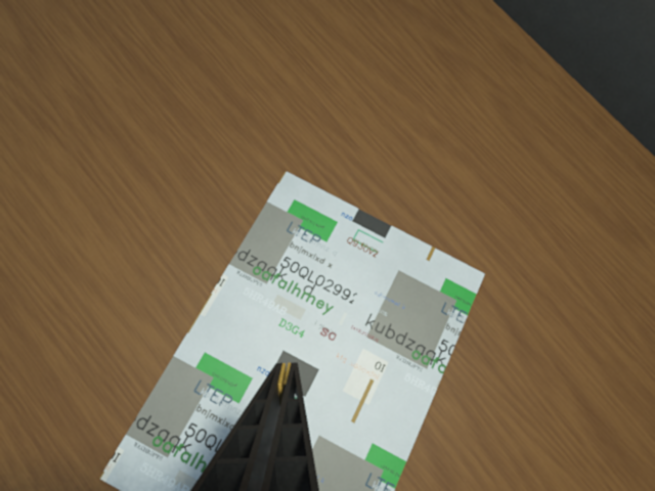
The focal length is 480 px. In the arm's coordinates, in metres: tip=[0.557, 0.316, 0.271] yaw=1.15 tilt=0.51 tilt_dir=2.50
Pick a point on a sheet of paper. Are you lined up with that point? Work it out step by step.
Sheet of paper: pixel (322, 315)
Going straight down, the gripper lands at: (282, 381)
Gap right in the image ≈ 0.035 m
Gap up in the image ≈ 0.054 m
Image right, in the arm's axes = (cos(yaw), sin(yaw)) = (cos(1.15), sin(1.15)) = (0.408, 0.913)
Image up, in the arm's axes = (-sin(yaw), cos(yaw)) = (-0.913, 0.408)
Move = gap right × image right + gap up × image up = 0.035 × (0.408, 0.913) + 0.054 × (-0.913, 0.408) = (-0.035, 0.054) m
Goal = tip + move = (0.557, 0.316) + (-0.035, 0.054) = (0.522, 0.370) m
Distance to move = √((-0.035)² + 0.054²) = 0.064 m
Lined up (within 0.02 m)? 0.064 ≥ 0.02, so no
